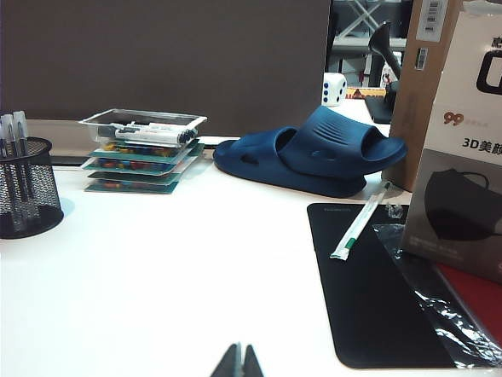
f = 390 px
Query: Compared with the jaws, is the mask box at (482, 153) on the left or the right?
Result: right
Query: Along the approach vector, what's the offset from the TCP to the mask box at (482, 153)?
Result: 0.273 meters
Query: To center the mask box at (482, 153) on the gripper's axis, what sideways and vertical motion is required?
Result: right 0.193 meters, then down 0.068 meters
